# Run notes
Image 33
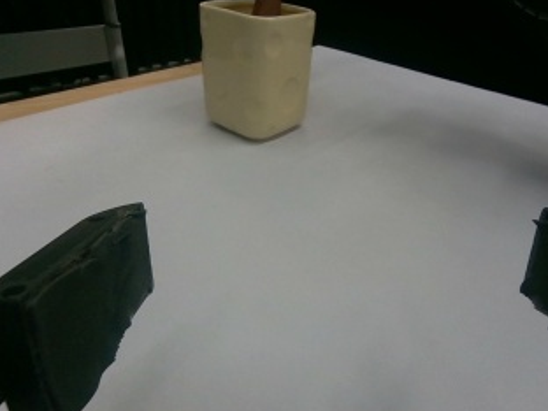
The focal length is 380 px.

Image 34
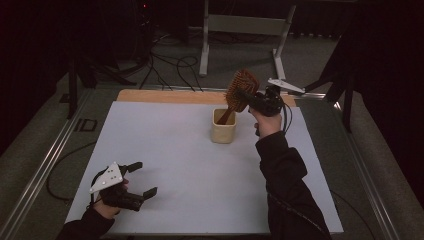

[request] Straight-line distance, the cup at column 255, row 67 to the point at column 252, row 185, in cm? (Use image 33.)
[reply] 10.1cm
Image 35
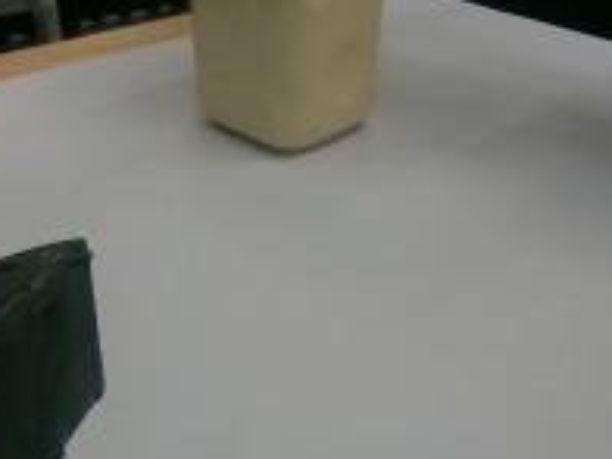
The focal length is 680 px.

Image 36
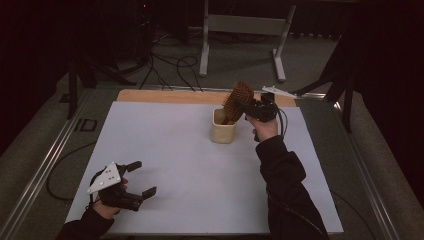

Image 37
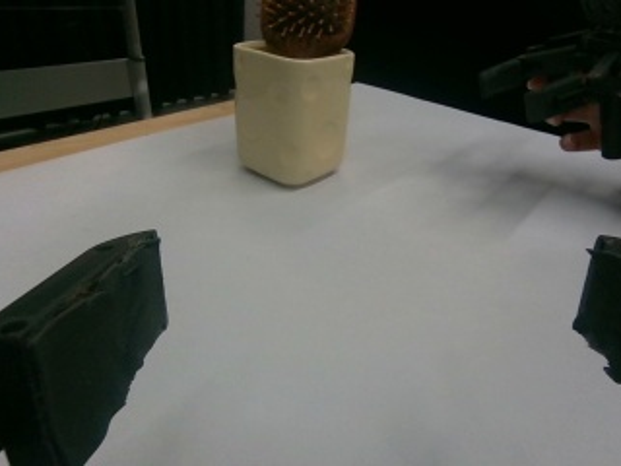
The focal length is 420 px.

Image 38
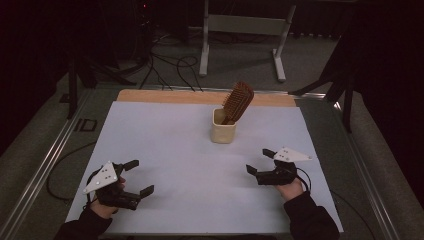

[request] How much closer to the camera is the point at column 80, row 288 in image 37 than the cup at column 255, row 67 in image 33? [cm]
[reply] 25.6cm
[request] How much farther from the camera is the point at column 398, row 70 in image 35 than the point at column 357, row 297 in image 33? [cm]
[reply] 28.0cm
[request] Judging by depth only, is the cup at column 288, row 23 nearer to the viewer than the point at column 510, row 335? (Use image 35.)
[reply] nope
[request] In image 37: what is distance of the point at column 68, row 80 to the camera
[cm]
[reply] 160.0cm
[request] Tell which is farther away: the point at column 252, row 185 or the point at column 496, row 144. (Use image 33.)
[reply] the point at column 496, row 144
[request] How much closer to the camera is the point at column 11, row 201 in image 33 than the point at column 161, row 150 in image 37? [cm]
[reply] 16.0cm
